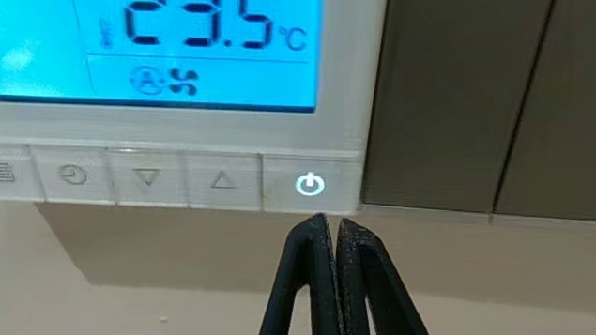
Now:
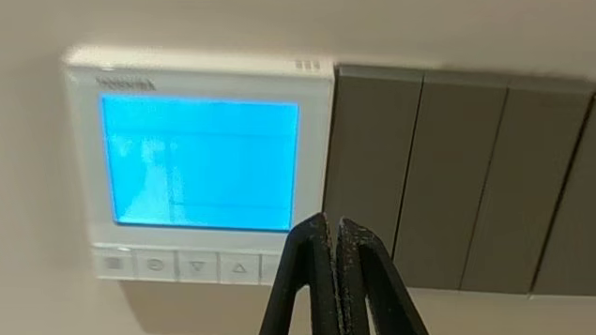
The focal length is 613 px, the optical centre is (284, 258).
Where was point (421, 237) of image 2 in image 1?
[567, 127]
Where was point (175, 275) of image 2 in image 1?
[111, 193]
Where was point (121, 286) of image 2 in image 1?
[37, 208]
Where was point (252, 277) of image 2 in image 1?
[248, 197]
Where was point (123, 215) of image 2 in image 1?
[0, 81]
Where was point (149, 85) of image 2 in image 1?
out of view
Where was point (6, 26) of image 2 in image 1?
out of view
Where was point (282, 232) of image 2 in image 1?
[301, 114]
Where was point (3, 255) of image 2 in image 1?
out of view
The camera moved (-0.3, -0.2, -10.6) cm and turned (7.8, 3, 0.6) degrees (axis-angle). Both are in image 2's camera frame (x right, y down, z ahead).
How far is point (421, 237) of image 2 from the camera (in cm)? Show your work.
In image 1: (567, 127)
Lens distortion: small
Corrected for the turn = (567, 127) rotated by (-7.8, -3, -0.6) degrees = (523, 212)
Parallax in x = 523 - 421 = 102 px
Pixels from centre = 523 - 284 = 239 px
Depth = (focal length × move right - pixels from centre × move ahead) / parallax = (613 × (-0.3) - 239 × (-10.6)) / 102 = (-183.9 - (-2533.4)) / 102 = 2349.5 / 102 = 23.0 cm
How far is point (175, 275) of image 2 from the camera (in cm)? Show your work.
In image 1: (111, 193)
Lens distortion: small
Corrected for the turn = (111, 193) rotated by (-7.8, -3, -0.6) degrees = (76, 278)
Parallax in x = 76 - 175 = -99 px
Pixels from centre = 76 - 284 = -208 px
Depth = (focal length × move right - pixels from centre × move ahead) / parallax = (613 × (-0.3) - (-208) × (-10.6)) / (-99) = (-183.9 - 2204.8) / (-99) = -2388.7 / (-99) = 24.1 cm
